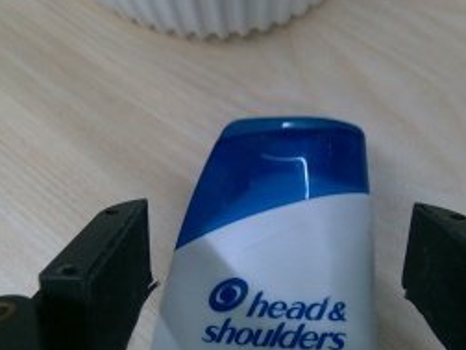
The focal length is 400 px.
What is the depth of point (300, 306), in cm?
9.3
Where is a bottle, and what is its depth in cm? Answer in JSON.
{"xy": [263, 341], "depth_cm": 9.2}
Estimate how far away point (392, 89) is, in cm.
14.2
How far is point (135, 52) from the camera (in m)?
0.151
